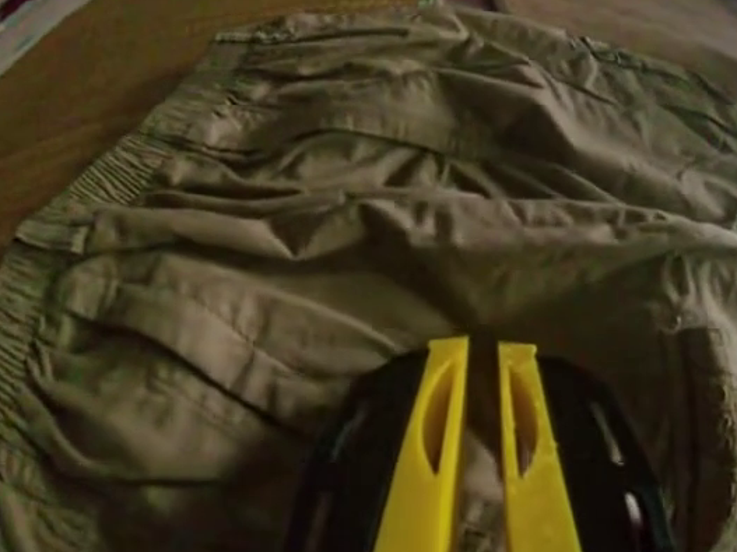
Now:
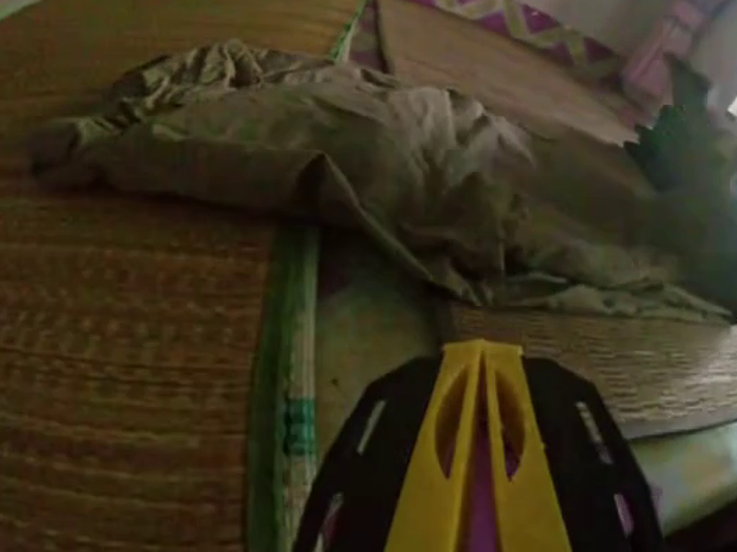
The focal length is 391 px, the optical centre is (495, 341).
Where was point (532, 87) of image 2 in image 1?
[660, 4]
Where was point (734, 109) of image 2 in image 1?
out of view
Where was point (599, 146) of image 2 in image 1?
out of view
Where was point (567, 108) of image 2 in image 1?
[705, 27]
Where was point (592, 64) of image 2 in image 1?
out of view
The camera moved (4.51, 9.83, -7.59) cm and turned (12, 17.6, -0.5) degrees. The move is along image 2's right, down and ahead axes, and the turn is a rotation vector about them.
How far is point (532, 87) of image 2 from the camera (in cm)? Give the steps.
In image 1: (660, 4)
Lens distortion: too large to triangulate
Depth ≈ 95.2 cm
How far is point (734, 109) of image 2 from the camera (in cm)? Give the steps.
In image 1: out of view, so can't triangulate
Depth ≈ 151.6 cm
